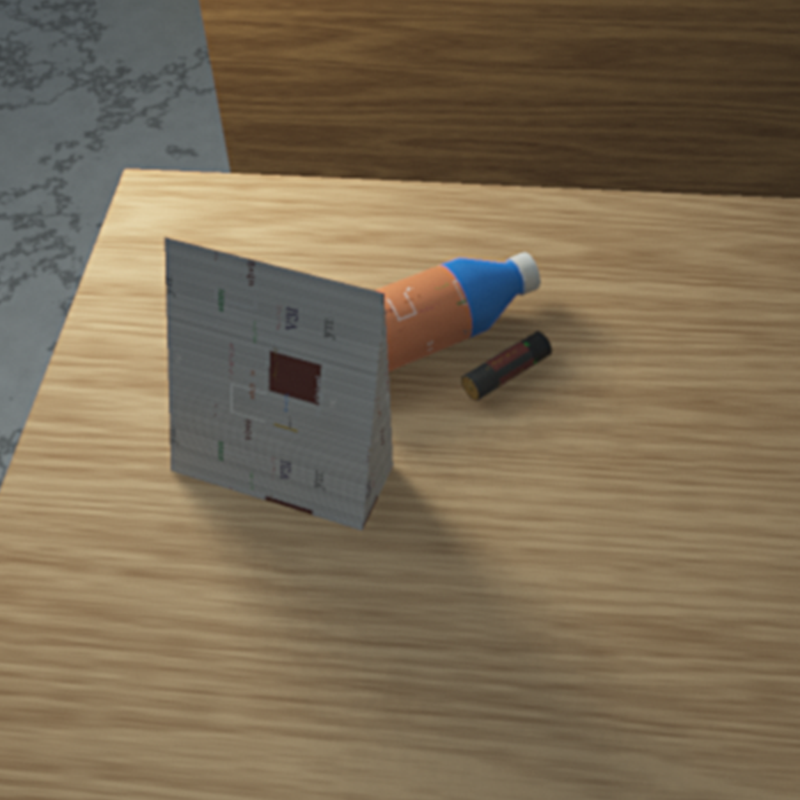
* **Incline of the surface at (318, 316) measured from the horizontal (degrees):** 71
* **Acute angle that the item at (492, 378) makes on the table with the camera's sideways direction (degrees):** 37
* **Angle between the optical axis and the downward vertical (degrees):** 39
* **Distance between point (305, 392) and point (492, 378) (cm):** 16
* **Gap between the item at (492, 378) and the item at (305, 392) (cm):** 8
